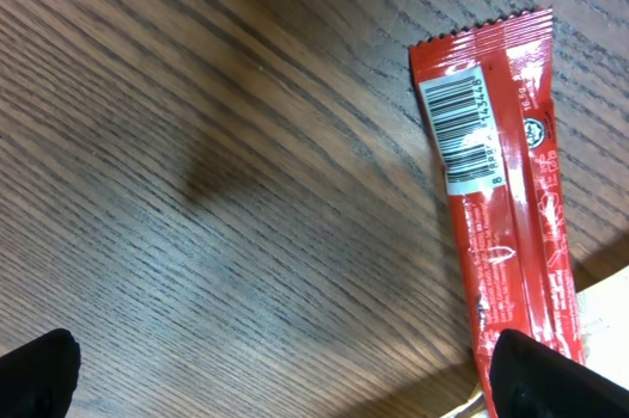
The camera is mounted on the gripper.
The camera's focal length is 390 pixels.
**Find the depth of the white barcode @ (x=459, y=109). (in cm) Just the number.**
10.4

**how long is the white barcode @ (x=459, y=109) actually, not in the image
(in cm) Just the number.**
3.3

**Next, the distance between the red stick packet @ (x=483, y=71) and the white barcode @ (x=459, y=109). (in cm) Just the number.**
1.1

